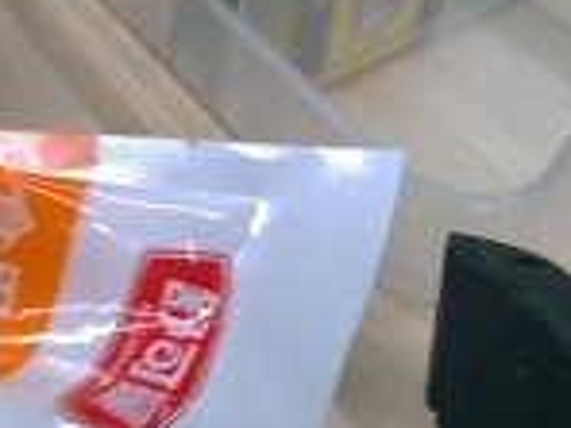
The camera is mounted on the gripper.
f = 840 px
Prompt: Would you say pixel (244, 298) lies more than 85 millimeters from where the camera is?
(A) Yes
(B) No
Response: (A)

Prompt: Determine whether pixel (148, 129) or pixel (410, 175) is closer to the camera.
(A) pixel (410, 175)
(B) pixel (148, 129)
Response: (A)

Prompt: Please report the distance between the lens and pixel (372, 329).
(A) 124 millimeters
(B) 218 millimeters
Response: (B)

Prompt: Need the farther of pixel (190, 210) and pixel (140, 21) from the camera.
(A) pixel (140, 21)
(B) pixel (190, 210)
Response: (A)

